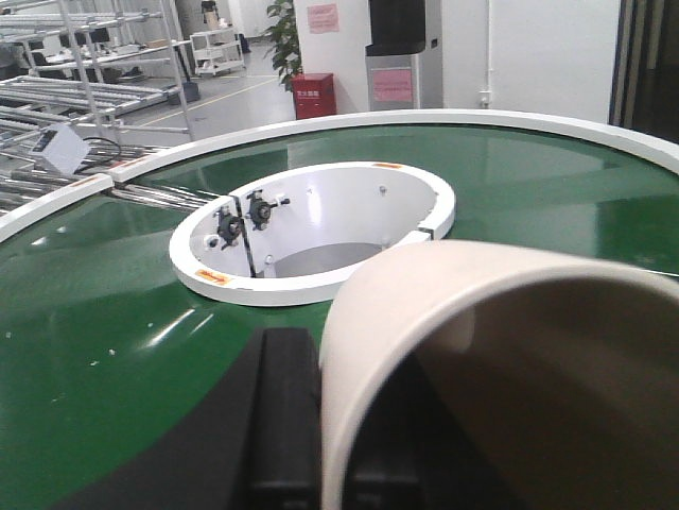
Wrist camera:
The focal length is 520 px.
By my estimate, the cream cup at <468, 286> is 92 millimetres from the camera.
The direct distance between the spot at <542, 168> and the cream cup at <468, 286> works out to 1315 millimetres.
The spot at <542, 168> has a depth from the camera of 1296 millimetres.
In the depth comparison of the spot at <186, 313> and the spot at <566, 120>, the closer one is the spot at <186, 313>.
The spot at <84, 321> and the spot at <169, 176> sit about 772 millimetres from each other.
The depth at the spot at <169, 176> is 1621 millimetres.
